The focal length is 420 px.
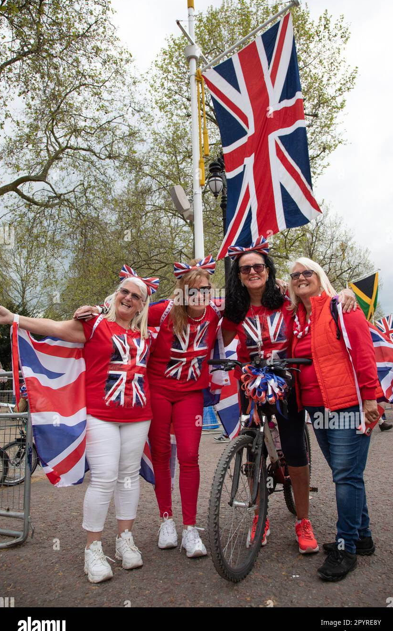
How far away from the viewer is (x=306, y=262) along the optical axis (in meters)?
3.00

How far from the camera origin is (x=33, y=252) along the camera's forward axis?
15049 mm

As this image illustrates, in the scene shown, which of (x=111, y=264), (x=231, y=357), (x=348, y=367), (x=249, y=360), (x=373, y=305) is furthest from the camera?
(x=111, y=264)

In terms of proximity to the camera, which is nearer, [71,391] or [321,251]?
[71,391]

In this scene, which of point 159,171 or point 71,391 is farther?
point 159,171

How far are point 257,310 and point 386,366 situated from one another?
1.18m

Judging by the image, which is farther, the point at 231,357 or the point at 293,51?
the point at 293,51

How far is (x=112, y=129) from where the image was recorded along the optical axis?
50.0ft

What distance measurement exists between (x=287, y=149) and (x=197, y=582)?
4.98 metres

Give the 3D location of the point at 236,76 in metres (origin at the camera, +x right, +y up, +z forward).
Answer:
(0.59, 3.54, 6.33)

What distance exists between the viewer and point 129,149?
15622 millimetres

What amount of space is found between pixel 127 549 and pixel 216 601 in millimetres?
760

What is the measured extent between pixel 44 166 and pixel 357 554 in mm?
14931

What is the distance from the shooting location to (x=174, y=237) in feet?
66.7

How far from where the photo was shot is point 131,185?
58.9ft

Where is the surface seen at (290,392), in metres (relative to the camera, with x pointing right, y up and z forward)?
(0.67, -0.55, 3.03)

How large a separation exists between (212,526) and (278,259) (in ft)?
63.1

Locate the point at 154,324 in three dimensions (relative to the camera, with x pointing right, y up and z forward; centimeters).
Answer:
(-33, -7, 334)

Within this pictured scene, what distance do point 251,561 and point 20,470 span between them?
2593 millimetres

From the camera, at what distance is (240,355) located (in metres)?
3.30

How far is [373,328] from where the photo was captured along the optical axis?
11.2 feet

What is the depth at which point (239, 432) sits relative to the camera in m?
2.83

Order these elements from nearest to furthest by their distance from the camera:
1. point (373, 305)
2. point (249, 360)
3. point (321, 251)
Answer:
point (249, 360), point (373, 305), point (321, 251)
